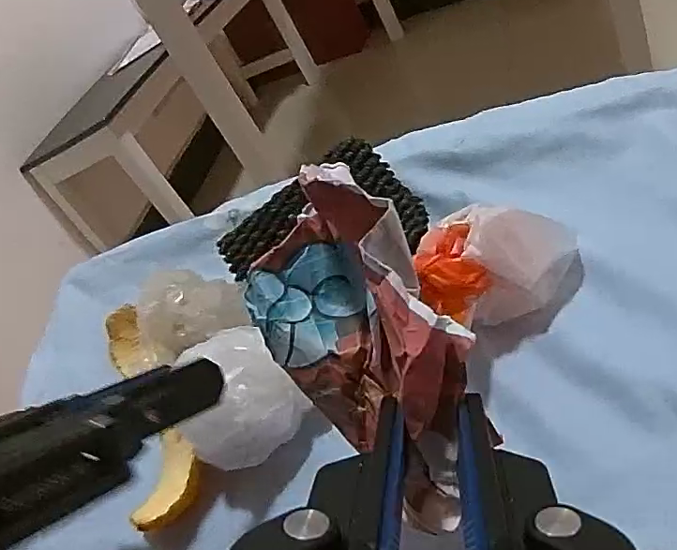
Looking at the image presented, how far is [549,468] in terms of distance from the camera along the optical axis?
180 mm

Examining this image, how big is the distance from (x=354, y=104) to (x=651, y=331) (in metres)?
1.468

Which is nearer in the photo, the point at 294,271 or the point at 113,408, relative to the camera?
the point at 294,271

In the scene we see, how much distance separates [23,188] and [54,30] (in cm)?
42.7

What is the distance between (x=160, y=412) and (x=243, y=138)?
773 mm

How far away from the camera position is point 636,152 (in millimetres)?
245

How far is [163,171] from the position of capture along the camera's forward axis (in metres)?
1.564

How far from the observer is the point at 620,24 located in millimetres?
642

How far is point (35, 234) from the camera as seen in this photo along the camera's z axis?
3.761 feet

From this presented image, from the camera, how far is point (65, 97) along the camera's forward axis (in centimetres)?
126.0

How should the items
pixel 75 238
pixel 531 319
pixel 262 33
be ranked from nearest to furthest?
1. pixel 531 319
2. pixel 75 238
3. pixel 262 33

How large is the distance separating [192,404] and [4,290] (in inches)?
42.01

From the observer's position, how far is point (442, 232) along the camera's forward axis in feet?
0.739

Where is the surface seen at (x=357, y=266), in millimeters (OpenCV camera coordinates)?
(4, -2, 129)

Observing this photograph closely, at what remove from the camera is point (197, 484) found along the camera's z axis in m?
0.255

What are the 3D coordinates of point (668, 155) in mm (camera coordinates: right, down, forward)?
(153, -57, 236)

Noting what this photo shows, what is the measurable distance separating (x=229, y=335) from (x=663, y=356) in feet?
0.570

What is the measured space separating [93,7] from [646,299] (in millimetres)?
1582

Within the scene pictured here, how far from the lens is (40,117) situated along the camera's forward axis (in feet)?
3.904

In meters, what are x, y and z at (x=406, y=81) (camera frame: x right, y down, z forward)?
(0.177, -0.533, 1.527)

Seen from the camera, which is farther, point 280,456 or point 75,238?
point 75,238

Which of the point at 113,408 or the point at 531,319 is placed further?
the point at 531,319

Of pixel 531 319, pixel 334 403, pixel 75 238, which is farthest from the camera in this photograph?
pixel 75 238
